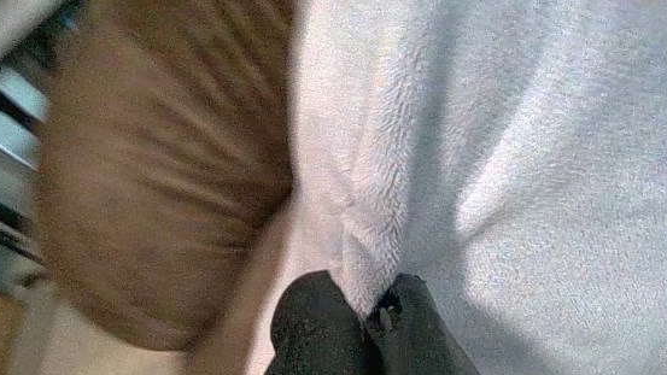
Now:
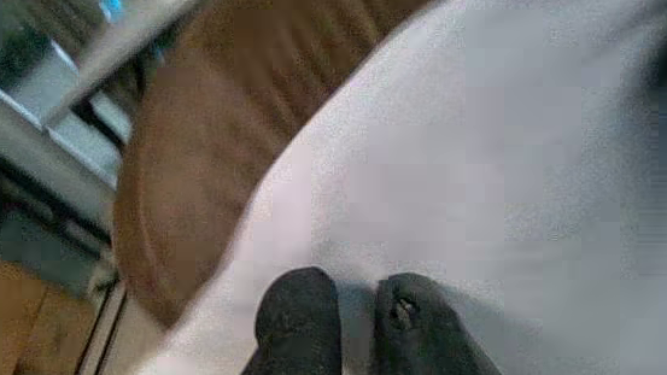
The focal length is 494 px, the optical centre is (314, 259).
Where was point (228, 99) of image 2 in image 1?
[150, 74]
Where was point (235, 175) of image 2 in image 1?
[164, 156]
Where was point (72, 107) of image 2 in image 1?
out of view
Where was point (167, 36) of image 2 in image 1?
[75, 3]
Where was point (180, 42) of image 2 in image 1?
[91, 10]
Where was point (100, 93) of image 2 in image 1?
[2, 68]
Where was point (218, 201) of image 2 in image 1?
[147, 186]
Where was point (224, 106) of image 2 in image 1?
[147, 82]
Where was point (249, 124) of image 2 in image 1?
[175, 101]
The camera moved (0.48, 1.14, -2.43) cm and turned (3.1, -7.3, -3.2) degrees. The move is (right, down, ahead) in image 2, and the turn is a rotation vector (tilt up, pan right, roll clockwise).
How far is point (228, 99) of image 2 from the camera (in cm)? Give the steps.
In image 1: (150, 74)
Lens distortion: small
Corrected for the turn = (150, 74) rotated by (-3.1, 7.3, 3.2) degrees = (229, 103)
Shift in y = 103 - 99 = 4 px, too small to triangulate
Estimated depth ≈ 70.2 cm
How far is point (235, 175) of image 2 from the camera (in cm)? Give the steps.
In image 1: (164, 156)
Lens distortion: small
Corrected for the turn = (164, 156) rotated by (-3.1, 7.3, 3.2) degrees = (237, 180)
Shift in y = 180 - 175 = 5 px, too small to triangulate
Estimated depth ≈ 70.8 cm
